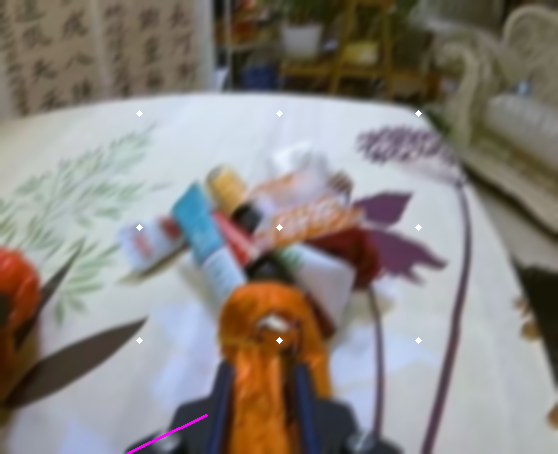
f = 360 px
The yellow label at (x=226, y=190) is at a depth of 0.239 m.
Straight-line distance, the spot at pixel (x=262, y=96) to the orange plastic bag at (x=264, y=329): 0.401 m.
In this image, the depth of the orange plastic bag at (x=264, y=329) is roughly 0.118 m.
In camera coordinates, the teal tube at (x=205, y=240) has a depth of 0.191 m.
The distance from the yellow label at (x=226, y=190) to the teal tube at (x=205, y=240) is 0.057 m.
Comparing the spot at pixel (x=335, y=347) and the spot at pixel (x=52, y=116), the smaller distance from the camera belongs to the spot at pixel (x=335, y=347).
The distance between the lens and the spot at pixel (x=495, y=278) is 0.204 m.
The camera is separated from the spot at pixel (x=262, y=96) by 0.459 m.
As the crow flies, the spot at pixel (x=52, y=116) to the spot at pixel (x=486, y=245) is 0.584 m.
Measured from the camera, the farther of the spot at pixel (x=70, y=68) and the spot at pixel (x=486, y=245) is the spot at pixel (x=70, y=68).
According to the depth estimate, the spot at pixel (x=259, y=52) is 1.376 m from the camera.
